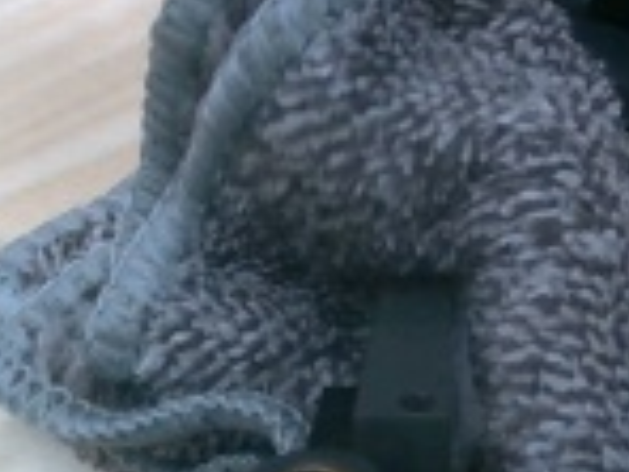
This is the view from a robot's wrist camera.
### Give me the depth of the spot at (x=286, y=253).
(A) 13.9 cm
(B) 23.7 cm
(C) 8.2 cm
(C)

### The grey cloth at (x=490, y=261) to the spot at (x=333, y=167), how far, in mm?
15 mm

